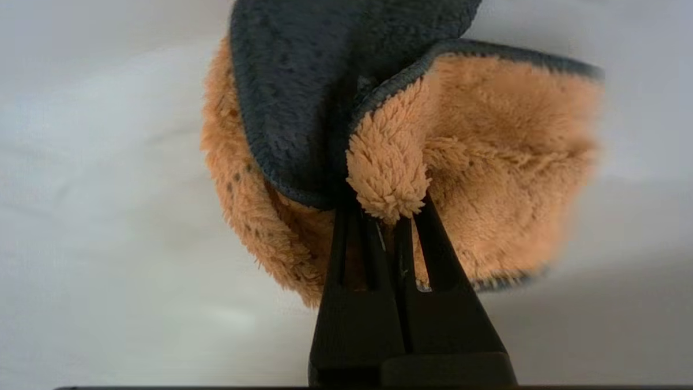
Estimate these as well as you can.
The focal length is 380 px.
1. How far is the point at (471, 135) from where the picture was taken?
133 millimetres
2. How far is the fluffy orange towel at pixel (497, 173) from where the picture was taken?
130 millimetres
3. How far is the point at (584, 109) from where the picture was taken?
129 millimetres
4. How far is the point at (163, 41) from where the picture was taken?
136 millimetres
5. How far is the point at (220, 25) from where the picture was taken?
135 millimetres
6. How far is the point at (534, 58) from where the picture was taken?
123 millimetres
